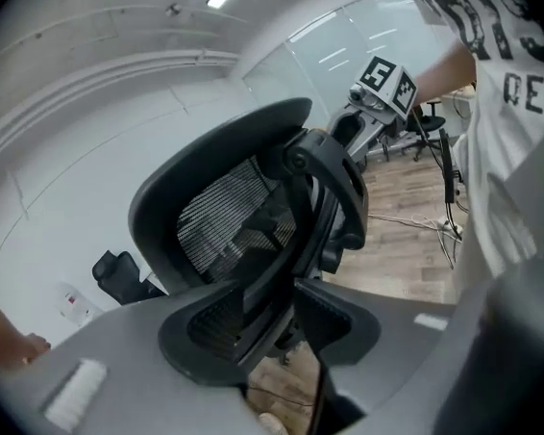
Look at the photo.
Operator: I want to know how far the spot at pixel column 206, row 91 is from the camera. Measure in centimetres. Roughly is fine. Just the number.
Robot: 192
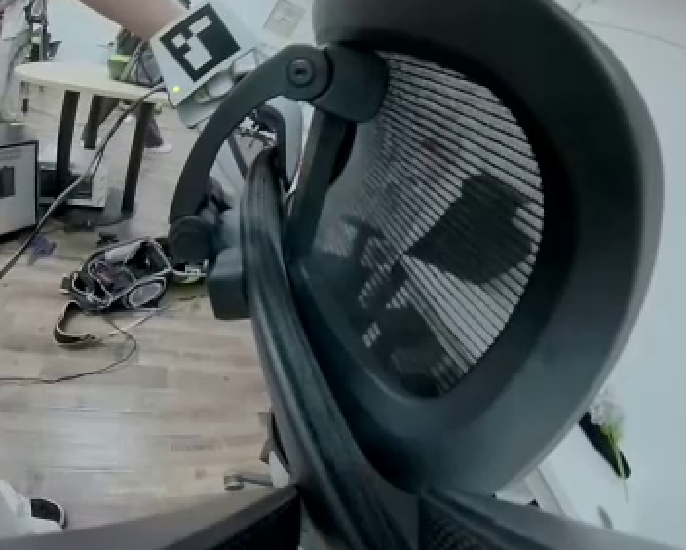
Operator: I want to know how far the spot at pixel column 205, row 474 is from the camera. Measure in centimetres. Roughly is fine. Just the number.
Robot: 74
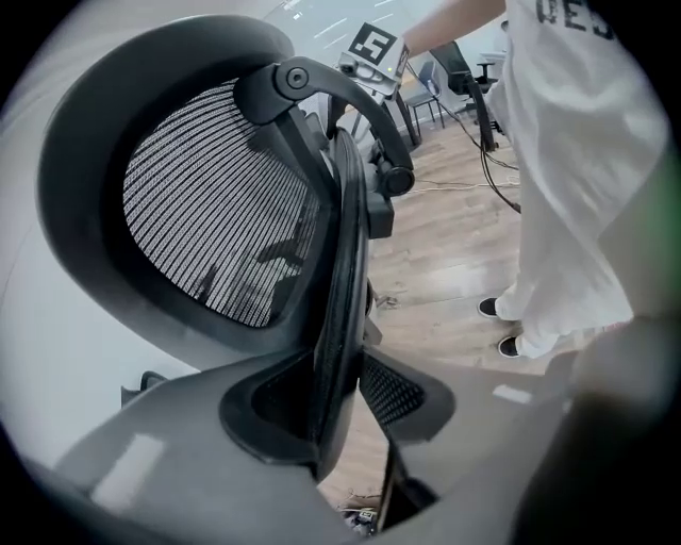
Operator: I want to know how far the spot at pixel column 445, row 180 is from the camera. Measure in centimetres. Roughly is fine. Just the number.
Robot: 111
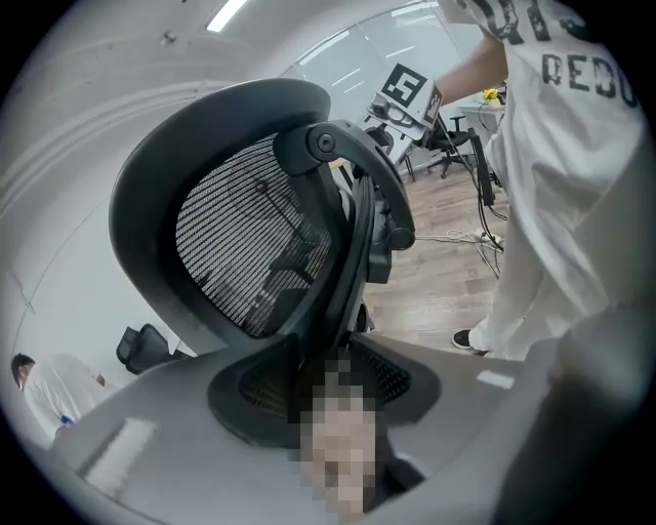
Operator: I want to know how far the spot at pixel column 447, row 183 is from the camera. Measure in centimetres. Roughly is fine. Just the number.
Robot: 153
